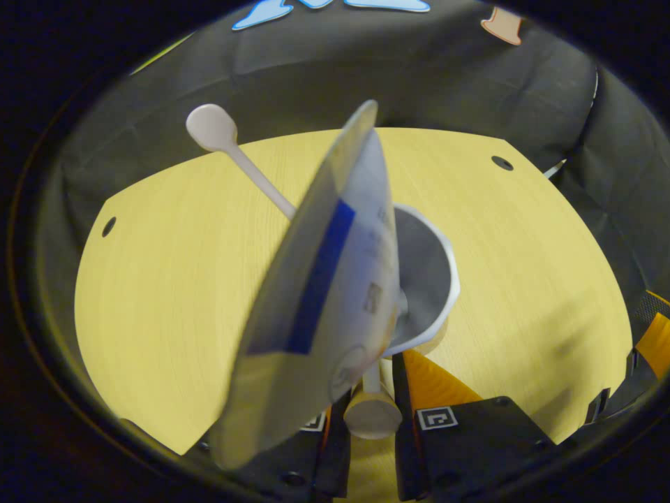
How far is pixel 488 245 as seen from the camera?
220mm

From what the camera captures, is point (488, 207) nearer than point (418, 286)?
No

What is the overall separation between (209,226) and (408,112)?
1.524 ft

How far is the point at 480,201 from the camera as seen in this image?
262mm

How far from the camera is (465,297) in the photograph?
0.191m

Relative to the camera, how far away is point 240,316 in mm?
206

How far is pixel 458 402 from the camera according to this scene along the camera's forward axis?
2.47 inches

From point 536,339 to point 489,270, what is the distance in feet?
0.387

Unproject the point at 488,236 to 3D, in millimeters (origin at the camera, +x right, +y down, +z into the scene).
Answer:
(190, -22, 226)

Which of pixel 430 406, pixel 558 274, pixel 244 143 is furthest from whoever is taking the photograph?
pixel 244 143

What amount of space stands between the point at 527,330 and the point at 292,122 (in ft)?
1.879

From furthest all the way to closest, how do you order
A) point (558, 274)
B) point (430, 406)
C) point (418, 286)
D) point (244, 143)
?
point (244, 143)
point (558, 274)
point (418, 286)
point (430, 406)

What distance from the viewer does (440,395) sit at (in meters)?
0.070

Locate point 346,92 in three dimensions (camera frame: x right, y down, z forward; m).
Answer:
(0.005, -0.365, 0.338)

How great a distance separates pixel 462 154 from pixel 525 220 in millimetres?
198

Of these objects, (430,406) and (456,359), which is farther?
(456,359)

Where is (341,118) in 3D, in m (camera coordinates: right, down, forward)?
(0.001, -0.325, 0.397)

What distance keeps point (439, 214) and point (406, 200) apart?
46mm

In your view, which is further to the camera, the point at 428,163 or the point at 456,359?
the point at 428,163

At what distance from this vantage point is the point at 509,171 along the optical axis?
0.319 m

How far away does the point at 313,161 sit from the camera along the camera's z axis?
0.329m

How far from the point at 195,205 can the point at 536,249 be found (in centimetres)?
51.8

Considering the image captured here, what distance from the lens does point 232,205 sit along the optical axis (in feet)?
0.939
